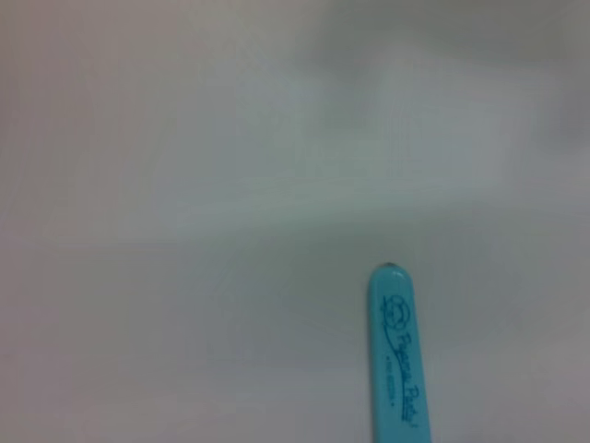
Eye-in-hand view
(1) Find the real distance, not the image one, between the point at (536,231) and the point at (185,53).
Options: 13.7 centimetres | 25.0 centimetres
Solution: 13.7 centimetres
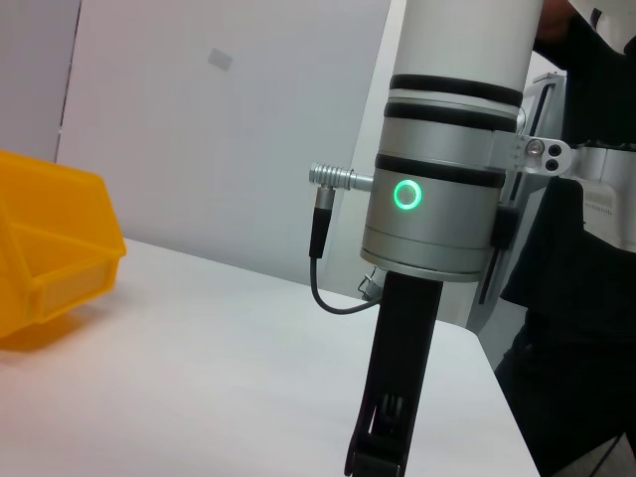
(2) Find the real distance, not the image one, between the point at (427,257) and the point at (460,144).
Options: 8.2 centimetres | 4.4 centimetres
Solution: 4.4 centimetres
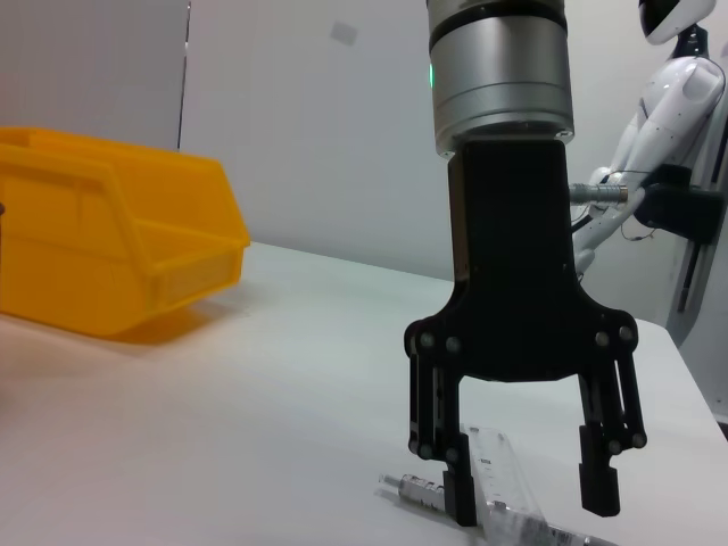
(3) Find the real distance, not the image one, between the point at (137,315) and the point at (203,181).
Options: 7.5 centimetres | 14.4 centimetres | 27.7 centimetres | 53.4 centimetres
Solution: 14.4 centimetres
